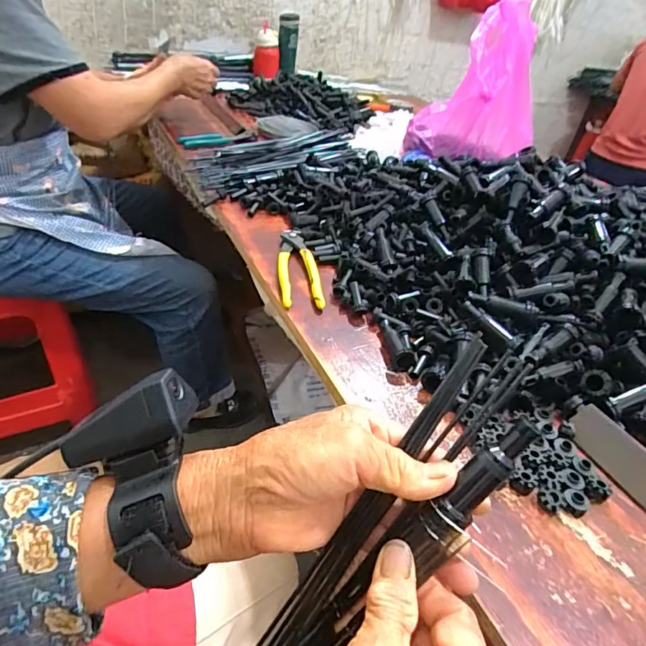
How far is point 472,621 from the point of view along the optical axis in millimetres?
234

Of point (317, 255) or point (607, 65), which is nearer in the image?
point (317, 255)

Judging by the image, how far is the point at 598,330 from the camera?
0.51 m

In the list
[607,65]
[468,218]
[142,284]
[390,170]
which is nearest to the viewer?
[468,218]

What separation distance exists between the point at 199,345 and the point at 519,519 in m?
0.82

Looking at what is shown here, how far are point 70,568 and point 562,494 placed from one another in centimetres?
33.8

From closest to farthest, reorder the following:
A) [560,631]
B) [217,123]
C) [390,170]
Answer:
[560,631] < [390,170] < [217,123]

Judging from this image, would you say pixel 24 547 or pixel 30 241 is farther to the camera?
pixel 30 241

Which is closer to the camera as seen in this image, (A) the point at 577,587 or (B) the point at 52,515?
(B) the point at 52,515

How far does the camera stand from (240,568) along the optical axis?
0.50 metres

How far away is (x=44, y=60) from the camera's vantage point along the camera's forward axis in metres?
0.70

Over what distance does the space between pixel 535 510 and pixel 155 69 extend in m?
0.97

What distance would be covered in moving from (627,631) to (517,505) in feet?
0.31

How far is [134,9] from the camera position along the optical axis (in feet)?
4.67

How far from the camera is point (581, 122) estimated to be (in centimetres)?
229.2

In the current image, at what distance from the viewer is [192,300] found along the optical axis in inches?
39.85

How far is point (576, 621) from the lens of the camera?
313 mm

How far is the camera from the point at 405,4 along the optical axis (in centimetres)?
163.6

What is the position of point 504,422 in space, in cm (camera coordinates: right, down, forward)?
(16.2, 8.9, 43.2)

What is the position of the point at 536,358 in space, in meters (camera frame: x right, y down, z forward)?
(0.202, 0.033, 0.459)

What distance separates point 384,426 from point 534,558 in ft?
0.55

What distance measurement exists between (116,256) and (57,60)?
0.34m

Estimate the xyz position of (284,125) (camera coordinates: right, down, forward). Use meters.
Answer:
(-0.086, -0.438, 1.053)
